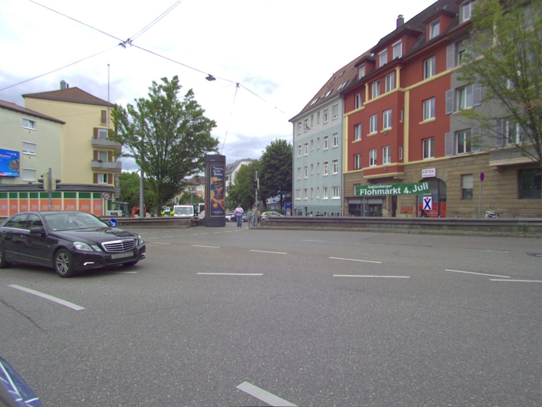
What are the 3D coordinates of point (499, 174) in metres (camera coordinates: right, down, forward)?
(15.29, -1.87, 22.54)

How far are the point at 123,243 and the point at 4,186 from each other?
31.0 meters

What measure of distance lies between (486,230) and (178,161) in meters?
19.2

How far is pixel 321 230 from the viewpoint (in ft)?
58.8

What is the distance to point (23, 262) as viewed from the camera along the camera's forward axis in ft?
26.7

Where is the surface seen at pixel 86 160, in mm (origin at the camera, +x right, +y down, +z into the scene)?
(-23825, -5451, 43817)

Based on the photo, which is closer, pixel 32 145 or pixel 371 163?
pixel 371 163

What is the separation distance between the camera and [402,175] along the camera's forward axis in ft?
100

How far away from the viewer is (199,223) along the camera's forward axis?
24296mm

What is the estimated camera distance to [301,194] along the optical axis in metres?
49.7

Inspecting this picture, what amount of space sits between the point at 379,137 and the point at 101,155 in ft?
116

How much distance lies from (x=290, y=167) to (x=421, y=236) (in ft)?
139

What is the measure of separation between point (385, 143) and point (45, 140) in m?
38.8

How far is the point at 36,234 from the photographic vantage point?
786 cm

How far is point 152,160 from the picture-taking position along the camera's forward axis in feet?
80.1

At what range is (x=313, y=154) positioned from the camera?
4635 cm

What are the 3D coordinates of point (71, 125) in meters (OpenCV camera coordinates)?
(-25.34, -9.65, 43.10)

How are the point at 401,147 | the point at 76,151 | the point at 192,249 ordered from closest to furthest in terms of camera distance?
the point at 192,249
the point at 401,147
the point at 76,151

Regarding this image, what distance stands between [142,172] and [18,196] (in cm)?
1409

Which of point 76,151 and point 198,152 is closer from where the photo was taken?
point 198,152

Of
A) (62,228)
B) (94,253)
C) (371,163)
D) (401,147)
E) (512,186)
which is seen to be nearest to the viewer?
(94,253)

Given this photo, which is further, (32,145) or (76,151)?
(76,151)

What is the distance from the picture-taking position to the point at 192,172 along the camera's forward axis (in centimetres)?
2649
